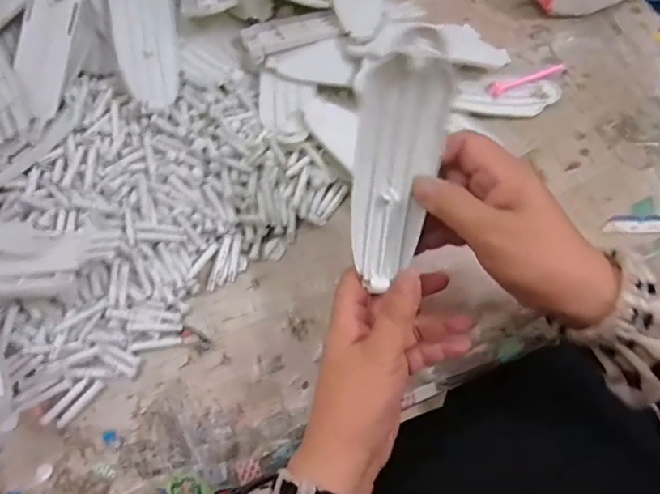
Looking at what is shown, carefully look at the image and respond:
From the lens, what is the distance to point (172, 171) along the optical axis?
0.39m

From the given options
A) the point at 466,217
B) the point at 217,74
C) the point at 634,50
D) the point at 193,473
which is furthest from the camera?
the point at 634,50

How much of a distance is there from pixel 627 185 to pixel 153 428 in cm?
45.1

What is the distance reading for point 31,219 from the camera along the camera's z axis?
381mm

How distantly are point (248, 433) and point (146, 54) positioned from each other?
0.33 m

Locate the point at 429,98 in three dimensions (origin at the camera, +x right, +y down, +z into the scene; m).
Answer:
(0.056, -0.084, 0.266)

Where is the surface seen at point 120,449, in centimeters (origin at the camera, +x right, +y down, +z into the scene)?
(-14.8, 14.3, 33.7)

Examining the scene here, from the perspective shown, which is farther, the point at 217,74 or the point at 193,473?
the point at 217,74

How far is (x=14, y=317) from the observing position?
36.3 cm

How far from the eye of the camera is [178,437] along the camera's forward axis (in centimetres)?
33.9

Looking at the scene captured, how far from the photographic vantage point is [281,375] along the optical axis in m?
0.36

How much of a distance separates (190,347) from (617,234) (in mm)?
374

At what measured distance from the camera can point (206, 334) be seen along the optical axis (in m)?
0.37

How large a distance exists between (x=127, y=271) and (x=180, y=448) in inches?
5.50

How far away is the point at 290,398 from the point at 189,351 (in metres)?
0.09

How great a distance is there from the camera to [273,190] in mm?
404

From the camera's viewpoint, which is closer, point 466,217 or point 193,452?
point 466,217

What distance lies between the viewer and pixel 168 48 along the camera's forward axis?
1.416 ft

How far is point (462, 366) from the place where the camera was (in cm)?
35.8

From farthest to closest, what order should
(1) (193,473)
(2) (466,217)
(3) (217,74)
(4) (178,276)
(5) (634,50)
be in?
(5) (634,50)
(3) (217,74)
(4) (178,276)
(1) (193,473)
(2) (466,217)

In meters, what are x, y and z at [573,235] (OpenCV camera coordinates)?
(0.136, -0.007, 0.262)

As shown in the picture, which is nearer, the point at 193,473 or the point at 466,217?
the point at 466,217

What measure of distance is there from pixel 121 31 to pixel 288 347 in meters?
0.31
